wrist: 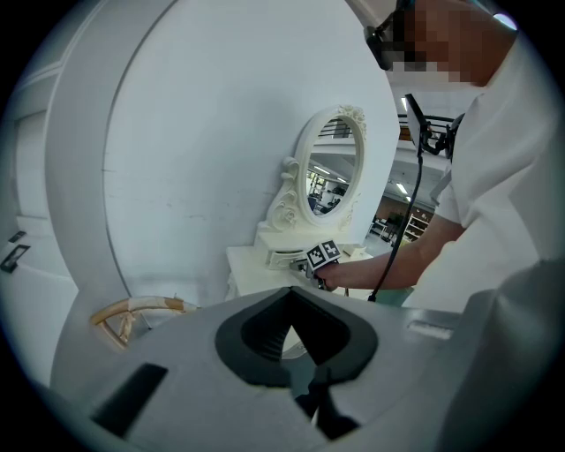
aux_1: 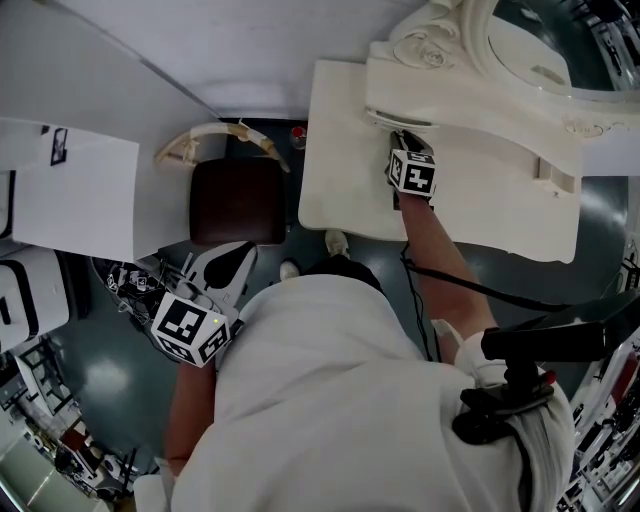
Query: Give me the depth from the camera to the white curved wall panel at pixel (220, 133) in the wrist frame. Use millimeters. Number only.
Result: 384
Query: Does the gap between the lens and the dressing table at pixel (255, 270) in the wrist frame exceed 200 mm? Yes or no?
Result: yes
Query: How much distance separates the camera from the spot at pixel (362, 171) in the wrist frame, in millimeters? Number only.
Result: 863
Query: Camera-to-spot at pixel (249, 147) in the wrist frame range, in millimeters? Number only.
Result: 456
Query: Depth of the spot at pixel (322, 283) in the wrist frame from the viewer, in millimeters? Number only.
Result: 387
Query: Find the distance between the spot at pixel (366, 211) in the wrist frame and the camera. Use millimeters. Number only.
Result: 1228
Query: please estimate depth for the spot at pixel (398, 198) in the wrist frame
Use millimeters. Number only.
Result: 4348
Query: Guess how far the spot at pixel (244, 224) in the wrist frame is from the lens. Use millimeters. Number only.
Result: 577
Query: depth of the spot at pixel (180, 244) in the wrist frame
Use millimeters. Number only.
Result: 462
